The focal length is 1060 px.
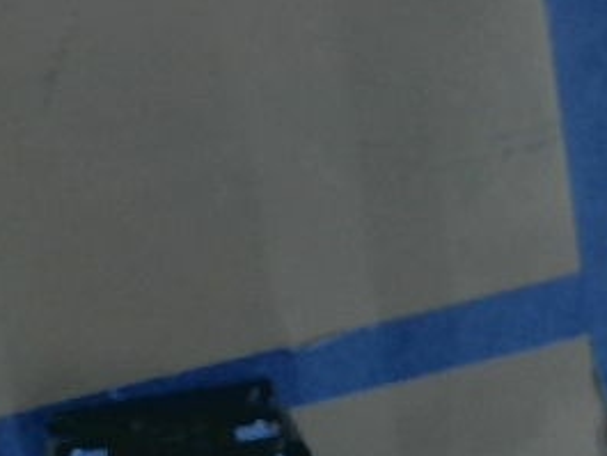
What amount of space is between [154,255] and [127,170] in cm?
1.3

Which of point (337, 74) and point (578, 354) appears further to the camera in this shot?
point (578, 354)

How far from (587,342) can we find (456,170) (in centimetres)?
3.4

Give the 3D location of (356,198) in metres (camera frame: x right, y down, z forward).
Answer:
(0.007, -0.004, 0.147)

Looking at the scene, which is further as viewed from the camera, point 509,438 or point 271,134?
point 509,438

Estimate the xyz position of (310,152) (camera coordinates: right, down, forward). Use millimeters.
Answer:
(1, -10, 144)

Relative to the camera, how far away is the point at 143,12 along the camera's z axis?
5.21 inches

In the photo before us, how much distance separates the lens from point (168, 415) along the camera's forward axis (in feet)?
0.470

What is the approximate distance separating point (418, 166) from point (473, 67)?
0.59 inches

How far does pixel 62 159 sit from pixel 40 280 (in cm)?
1.7

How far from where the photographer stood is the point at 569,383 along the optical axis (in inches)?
6.48

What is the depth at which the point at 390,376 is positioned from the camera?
0.157 metres

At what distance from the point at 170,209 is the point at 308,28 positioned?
0.098 ft

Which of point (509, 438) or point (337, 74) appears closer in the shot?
point (337, 74)

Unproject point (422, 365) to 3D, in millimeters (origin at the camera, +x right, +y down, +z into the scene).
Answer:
(17, 20, 158)

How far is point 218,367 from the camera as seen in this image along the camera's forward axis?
150 millimetres

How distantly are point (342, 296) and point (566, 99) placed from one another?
1.59 inches

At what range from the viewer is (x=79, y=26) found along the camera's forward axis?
131 millimetres

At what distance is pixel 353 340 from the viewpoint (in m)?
0.154

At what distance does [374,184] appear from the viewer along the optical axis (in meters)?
0.147

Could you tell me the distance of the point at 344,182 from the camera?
14.6 cm
